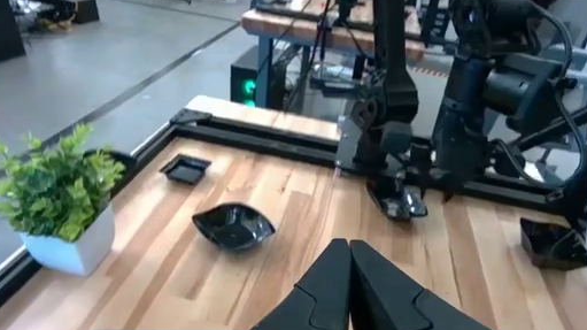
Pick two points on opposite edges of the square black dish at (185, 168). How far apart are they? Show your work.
True size ≈ 6.2 cm
Opposite edges: (167, 164), (204, 174)
Apparent size = sqrt((204 - 167)^2 + (174 - 164)^2) = 38 px
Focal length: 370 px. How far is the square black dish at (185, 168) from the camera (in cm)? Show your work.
Distance from the camera = focal length * true size / apparent size = 370 * 6.2 / 38 = 60.4 cm
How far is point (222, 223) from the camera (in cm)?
50.3
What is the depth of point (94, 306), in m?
0.40
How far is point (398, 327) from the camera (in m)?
0.06
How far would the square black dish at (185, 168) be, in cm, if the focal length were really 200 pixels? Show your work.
Distance from the camera = focal length * true size / apparent size = 200 * 6.2 / 38 = 32.6 cm
